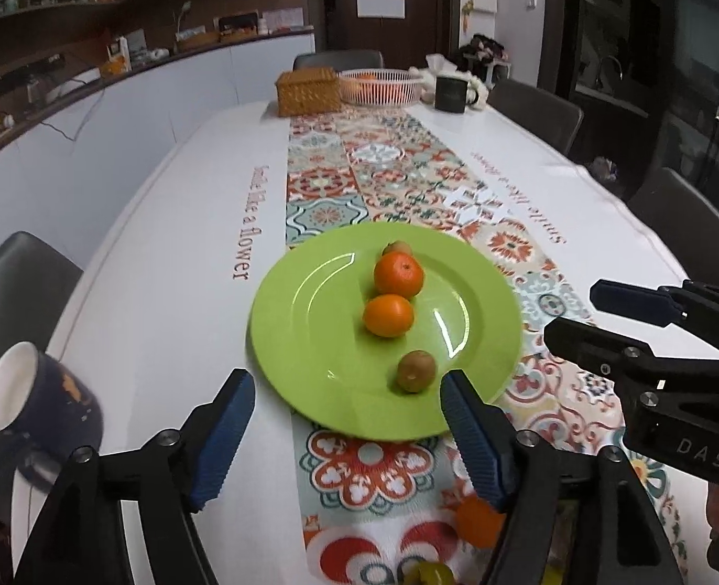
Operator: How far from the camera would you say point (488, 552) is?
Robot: 5.4 in
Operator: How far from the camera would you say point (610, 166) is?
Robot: 63.0 in
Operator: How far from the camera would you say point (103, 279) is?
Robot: 12.2 in
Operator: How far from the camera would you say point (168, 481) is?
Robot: 2.2 in
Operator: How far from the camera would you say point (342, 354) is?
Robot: 9.4 in
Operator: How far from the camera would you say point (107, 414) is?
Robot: 7.7 in
